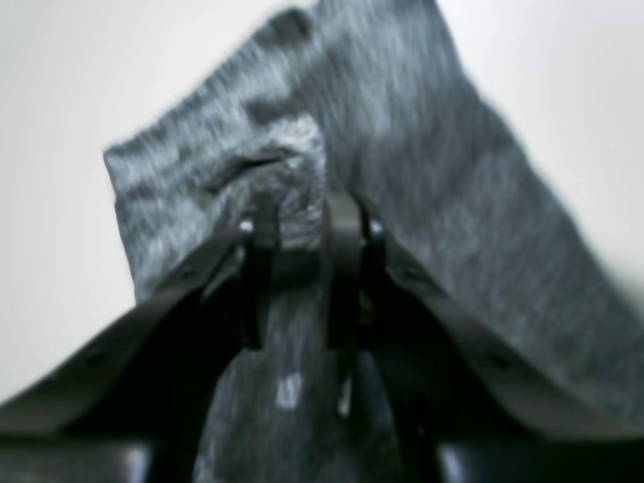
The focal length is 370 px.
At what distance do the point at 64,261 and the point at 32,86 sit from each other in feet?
0.407

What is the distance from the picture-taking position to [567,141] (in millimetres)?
151

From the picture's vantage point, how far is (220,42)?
0.197 meters

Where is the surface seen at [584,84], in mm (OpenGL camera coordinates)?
(108, 65, -154)

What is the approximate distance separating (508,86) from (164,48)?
182mm

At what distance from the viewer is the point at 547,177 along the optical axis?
149 millimetres

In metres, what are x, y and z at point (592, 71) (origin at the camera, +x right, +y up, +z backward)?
(0.112, 0.070, -0.154)

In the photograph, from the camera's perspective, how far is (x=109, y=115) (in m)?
0.206

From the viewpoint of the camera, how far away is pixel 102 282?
18.8 cm

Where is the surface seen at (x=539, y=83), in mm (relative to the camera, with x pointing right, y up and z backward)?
(92, 67, -158)

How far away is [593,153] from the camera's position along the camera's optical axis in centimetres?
14.9

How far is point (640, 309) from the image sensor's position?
0.446 feet

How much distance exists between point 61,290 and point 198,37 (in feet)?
0.521

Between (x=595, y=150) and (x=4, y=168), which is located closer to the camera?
(x=595, y=150)

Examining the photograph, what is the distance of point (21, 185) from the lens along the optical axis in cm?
21.3

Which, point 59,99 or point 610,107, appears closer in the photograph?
point 610,107

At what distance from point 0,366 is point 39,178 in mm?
109

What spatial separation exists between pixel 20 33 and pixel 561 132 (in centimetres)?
33.2

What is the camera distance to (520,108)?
0.515ft

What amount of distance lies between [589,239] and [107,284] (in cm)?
22.1

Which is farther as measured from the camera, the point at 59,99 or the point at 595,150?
the point at 59,99
